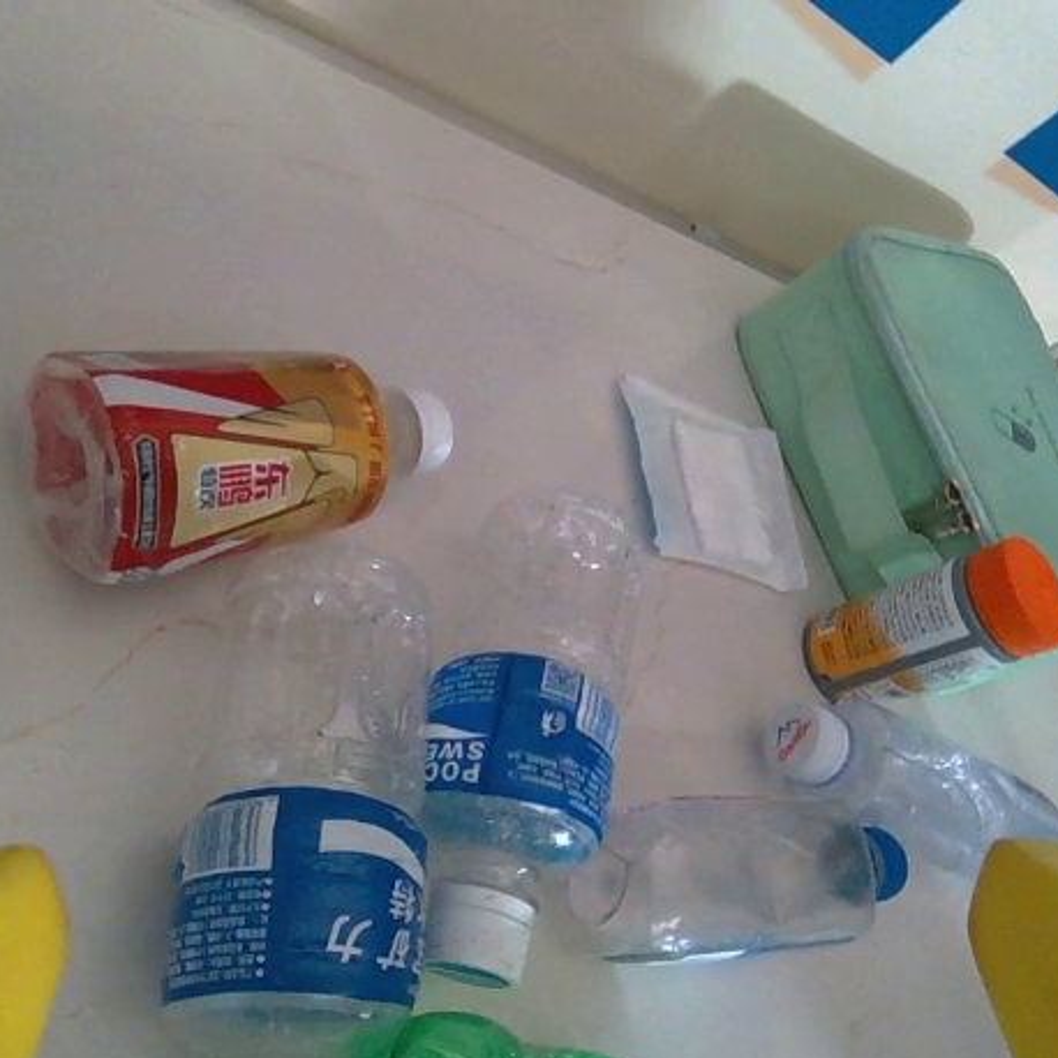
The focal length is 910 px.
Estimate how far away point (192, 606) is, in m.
0.283
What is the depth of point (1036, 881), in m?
0.083
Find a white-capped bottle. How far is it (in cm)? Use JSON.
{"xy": [906, 779], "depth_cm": 38.1}
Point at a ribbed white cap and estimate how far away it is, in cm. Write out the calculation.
Pixel: (481, 925)
Opposite edges: (465, 980), (487, 888)
Size in the image = √((487 − 465)² + (980 − 888)²) = 95 px
True size ≈ 2.5 cm
Distance = focal length × true size ÷ size in the image = 910 × 2.5 ÷ 95 = 23.9 cm
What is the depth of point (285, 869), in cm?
20.9
